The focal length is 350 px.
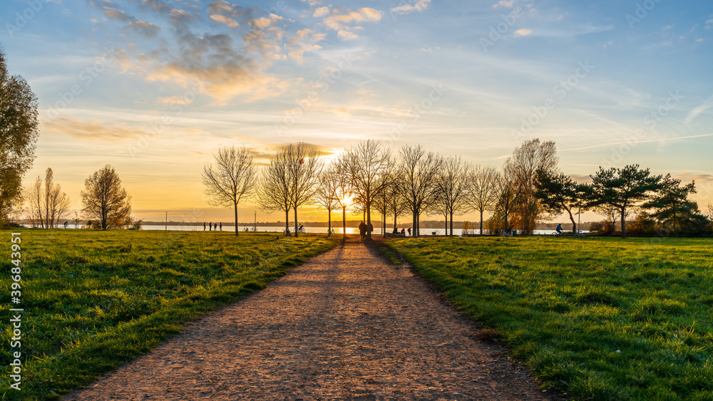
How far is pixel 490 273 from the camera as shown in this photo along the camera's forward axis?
13.1 metres

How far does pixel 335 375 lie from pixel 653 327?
248 inches

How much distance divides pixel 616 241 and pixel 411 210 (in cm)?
2351

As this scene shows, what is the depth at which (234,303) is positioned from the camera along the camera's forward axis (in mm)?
9477

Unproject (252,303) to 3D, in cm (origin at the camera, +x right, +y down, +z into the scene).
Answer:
(-282, 279, 945)

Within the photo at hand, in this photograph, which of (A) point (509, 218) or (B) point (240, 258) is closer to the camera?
(B) point (240, 258)

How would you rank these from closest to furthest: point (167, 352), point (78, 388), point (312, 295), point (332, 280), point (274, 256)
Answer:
point (78, 388) < point (167, 352) < point (312, 295) < point (332, 280) < point (274, 256)

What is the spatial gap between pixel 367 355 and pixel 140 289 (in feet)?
24.4

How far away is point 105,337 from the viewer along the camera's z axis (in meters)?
6.15

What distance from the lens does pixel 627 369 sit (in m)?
4.90

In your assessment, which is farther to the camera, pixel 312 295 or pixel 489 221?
pixel 489 221

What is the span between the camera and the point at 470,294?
9953mm

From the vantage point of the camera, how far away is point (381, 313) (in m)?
8.37

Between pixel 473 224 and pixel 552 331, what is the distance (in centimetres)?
5800

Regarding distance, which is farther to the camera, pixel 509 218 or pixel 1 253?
pixel 509 218

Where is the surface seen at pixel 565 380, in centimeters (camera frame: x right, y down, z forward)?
(283, 244, 470)

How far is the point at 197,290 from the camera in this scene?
1019cm

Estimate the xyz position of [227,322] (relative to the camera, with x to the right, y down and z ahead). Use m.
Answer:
(-2.81, 2.66, 7.58)

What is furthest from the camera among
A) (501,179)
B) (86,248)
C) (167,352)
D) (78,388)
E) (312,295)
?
(501,179)

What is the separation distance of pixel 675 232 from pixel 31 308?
214 ft

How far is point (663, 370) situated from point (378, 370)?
401cm

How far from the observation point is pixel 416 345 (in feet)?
20.3

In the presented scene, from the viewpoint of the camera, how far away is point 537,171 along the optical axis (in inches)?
1992
